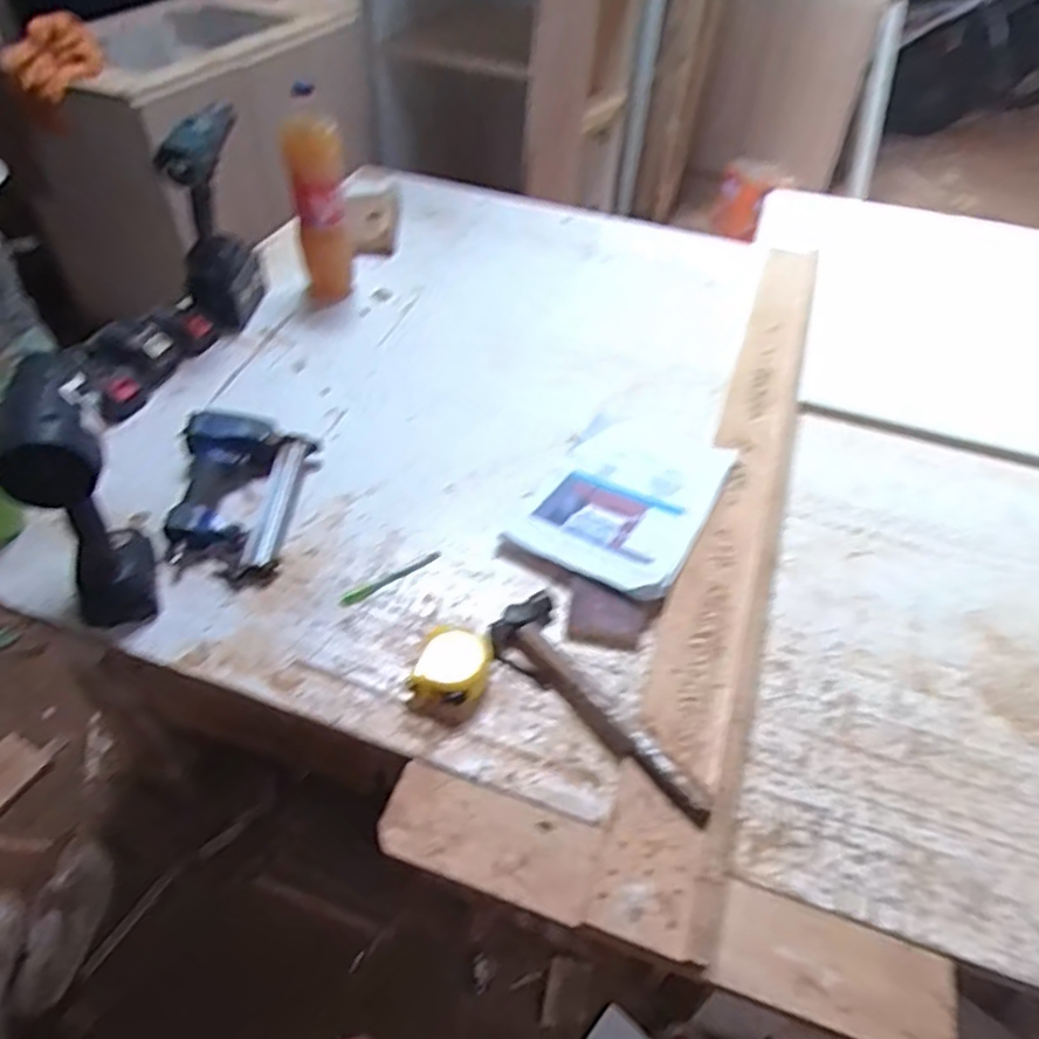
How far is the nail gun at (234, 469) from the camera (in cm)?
90.5
